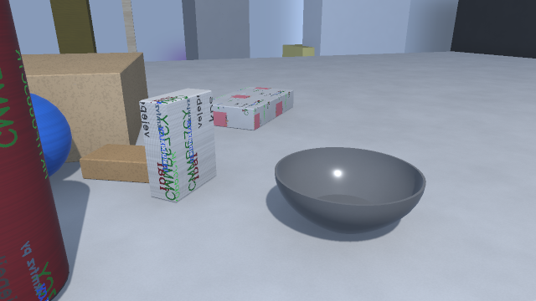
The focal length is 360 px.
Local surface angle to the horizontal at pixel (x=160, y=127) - 90°
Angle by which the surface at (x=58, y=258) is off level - 90°
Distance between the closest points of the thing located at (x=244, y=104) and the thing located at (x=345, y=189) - 5.9 inches
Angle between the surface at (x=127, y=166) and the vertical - 1°
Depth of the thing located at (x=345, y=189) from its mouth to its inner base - 1.0 inches
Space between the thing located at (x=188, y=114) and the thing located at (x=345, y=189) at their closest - 2.4 inches
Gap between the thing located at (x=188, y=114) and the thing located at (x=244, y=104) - 4.7 inches
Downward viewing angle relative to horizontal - 20°
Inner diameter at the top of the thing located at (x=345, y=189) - 3.2 inches
